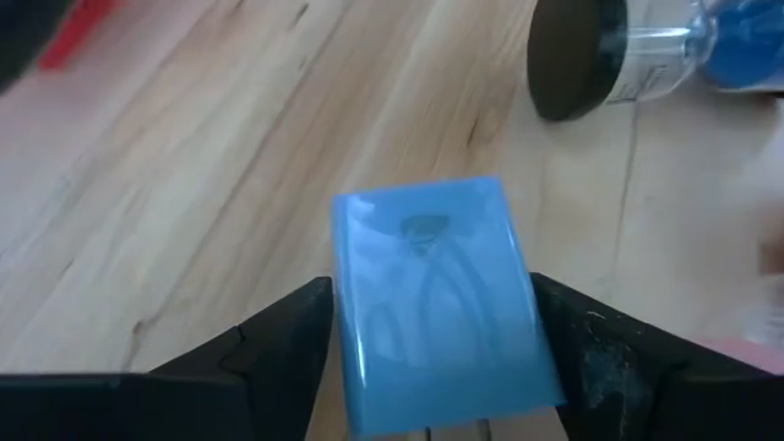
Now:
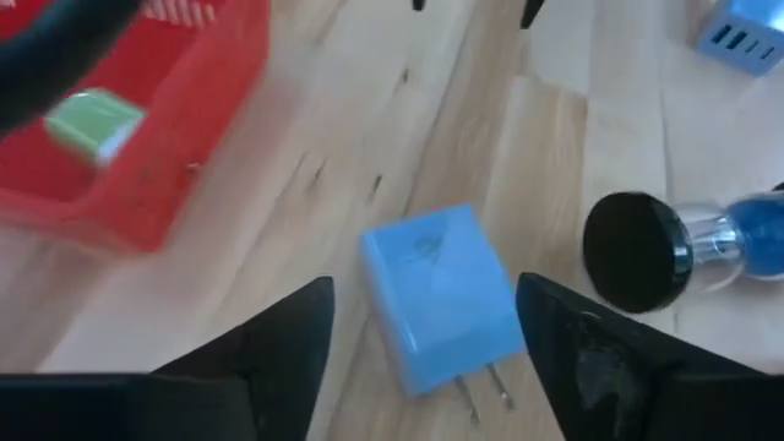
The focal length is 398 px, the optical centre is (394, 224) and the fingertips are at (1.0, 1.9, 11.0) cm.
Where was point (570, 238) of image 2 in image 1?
[517, 62]
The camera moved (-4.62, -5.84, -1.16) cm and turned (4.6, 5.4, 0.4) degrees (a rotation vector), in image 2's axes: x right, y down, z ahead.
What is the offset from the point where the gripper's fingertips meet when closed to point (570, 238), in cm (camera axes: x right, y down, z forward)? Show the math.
In image 1: (517, 62)
Lens distortion: small
With the camera's turn undone = (517, 62) rotated by (-4.6, -5.4, -0.4) degrees = (473, 101)
Parallax in y = 101 - 238 = -137 px
Pixels from centre = 101 - 224 = -123 px
Depth = (focal length * move down - pixels from centre * move ahead) / parallax = (398 * (-5.84) - (-123) * (-1.16)) / (-137) = (-2324.32 - 142.68) / (-137) = -2467 / (-137) = 18.0 cm
Right of the camera = (x - centre x) * depth / focal length = (570 - 394) * 18.0 / 398 = 8.0 cm
Down from the camera = (y - centre y) * depth / focal length = (238 - 224) * 18.0 / 398 = 0.6 cm
From the fingertips = (right, down, depth) - fingertips = (8.0, 0.6, 18.0) - (1.0, 1.9, 11.0) = (7.0, -1.3, 7.0) cm
Would the fingertips close on that exact spot? no
